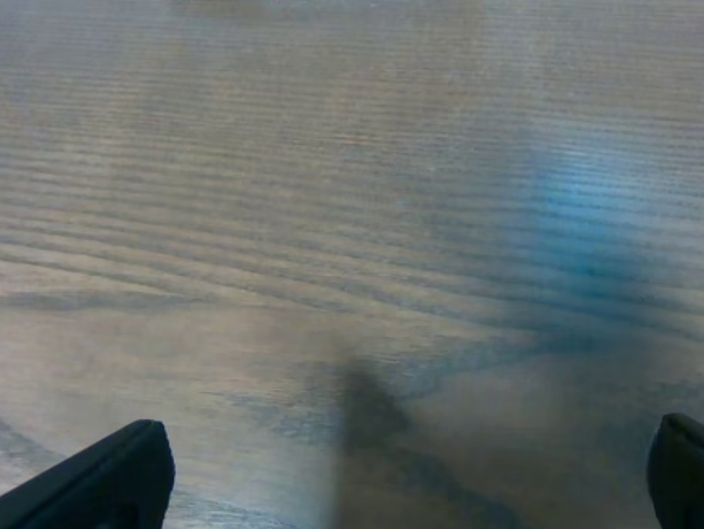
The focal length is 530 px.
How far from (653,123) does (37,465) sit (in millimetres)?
266

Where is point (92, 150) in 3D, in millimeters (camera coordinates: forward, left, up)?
(251, 119, 52)

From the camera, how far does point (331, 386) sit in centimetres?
18.3

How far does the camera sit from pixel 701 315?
0.555ft

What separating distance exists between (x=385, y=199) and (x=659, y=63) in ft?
0.452

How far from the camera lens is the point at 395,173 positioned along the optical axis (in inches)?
8.52

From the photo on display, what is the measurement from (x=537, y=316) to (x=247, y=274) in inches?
4.34

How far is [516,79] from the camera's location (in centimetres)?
22.8

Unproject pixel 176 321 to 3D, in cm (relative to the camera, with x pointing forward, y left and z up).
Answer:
(20.4, 6.6, -2.2)

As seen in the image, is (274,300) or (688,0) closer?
(274,300)

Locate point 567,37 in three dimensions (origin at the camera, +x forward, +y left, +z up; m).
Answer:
(0.234, -0.101, 0.106)

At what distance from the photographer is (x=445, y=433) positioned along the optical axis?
16.9 centimetres

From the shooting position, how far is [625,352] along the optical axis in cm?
16.9

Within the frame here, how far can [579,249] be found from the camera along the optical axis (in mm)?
188

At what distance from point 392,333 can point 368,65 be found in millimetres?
133

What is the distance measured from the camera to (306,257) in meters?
0.207

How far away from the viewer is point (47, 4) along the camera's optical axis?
1.008ft

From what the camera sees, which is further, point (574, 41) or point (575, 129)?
point (574, 41)

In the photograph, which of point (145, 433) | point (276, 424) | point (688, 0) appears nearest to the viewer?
point (145, 433)

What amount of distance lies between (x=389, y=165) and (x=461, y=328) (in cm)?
7.7

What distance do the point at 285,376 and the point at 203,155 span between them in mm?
110

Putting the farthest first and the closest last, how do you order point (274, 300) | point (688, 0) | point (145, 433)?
point (688, 0), point (274, 300), point (145, 433)

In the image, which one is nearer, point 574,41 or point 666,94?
point 666,94
